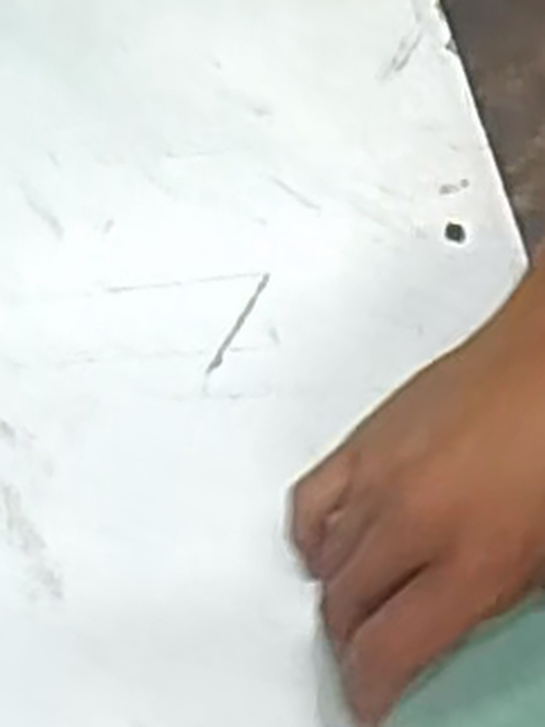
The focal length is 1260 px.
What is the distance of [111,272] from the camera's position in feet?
1.838

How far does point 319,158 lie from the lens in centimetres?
58.0

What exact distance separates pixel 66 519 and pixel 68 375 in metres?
0.061

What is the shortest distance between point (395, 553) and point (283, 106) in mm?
266

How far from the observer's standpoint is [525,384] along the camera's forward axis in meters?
0.386

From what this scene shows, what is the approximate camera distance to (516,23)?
4.655 ft

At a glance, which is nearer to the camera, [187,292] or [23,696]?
[23,696]

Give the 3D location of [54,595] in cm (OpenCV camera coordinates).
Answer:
(-8.7, 9.1, 51.3)

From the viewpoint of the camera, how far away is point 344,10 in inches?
24.03

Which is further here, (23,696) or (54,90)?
(54,90)

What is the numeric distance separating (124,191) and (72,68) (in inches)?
2.90

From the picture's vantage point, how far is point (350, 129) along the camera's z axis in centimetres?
58.6

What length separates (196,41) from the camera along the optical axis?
601mm

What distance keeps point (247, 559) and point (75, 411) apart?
95 millimetres

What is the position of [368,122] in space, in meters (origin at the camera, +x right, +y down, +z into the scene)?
(0.045, -0.113, 0.589)

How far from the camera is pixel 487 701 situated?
15.96 inches

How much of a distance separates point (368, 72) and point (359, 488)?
0.827 feet

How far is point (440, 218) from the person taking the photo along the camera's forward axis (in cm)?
57.1

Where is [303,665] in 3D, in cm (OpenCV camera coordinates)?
(1.1, 11.3, 50.5)

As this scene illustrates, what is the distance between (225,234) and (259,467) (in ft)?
0.349

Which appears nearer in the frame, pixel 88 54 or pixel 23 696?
pixel 23 696
